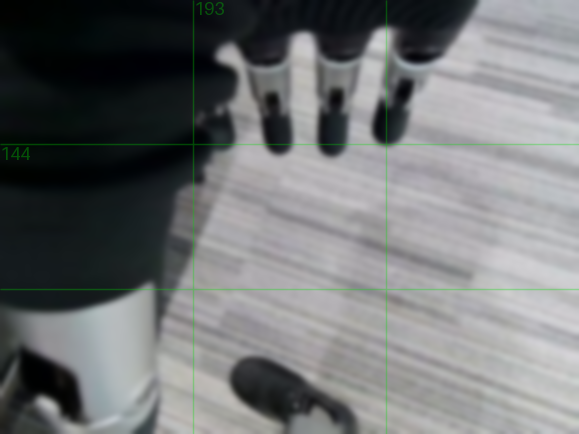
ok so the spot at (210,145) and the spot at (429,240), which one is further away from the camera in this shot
The spot at (429,240).
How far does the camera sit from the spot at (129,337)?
2.8 inches.
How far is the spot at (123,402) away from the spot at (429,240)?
21.7 inches.
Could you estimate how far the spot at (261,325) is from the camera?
21.9 inches.
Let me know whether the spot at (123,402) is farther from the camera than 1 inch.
Yes.
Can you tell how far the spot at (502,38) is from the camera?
26.1 inches.
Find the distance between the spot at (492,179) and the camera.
23.4 inches.
